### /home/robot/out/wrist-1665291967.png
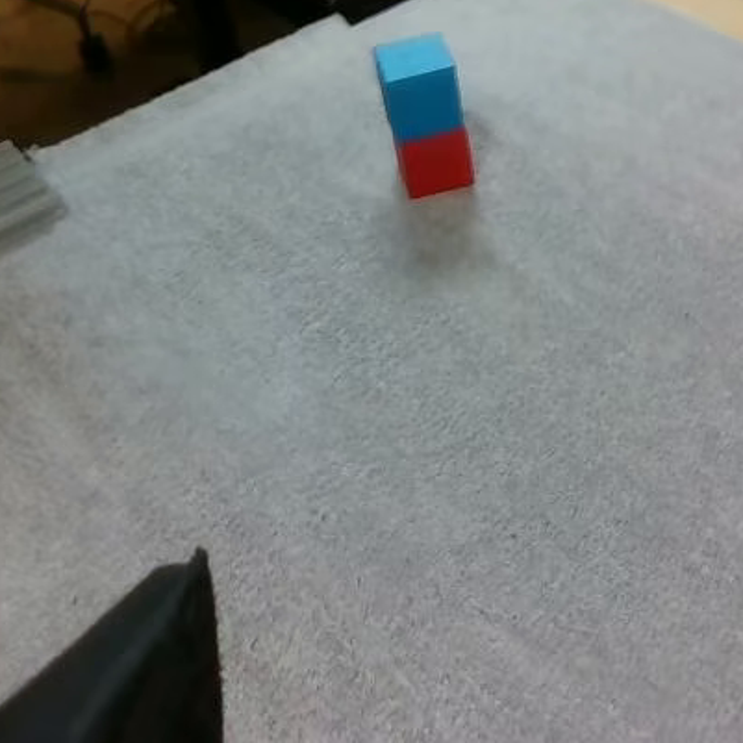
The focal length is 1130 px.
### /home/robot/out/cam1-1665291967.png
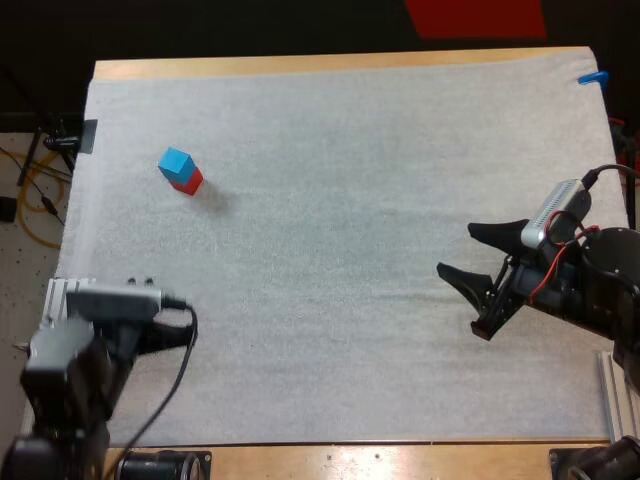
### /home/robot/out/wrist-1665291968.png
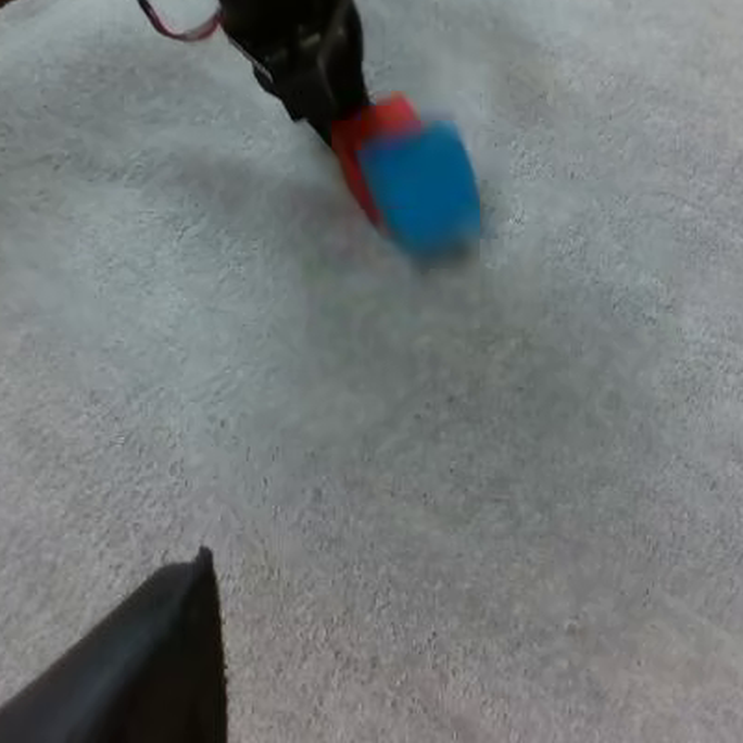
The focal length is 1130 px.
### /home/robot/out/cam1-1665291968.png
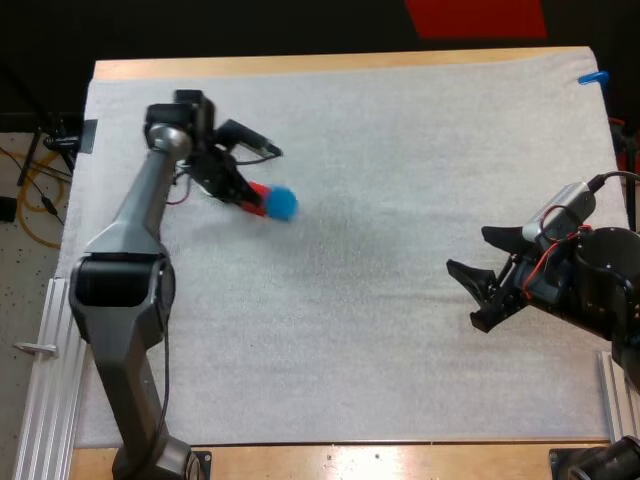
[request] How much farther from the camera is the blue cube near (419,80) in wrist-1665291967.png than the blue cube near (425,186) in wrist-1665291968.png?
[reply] 10.9 centimetres
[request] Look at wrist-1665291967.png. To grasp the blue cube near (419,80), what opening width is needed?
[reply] 3.9 centimetres
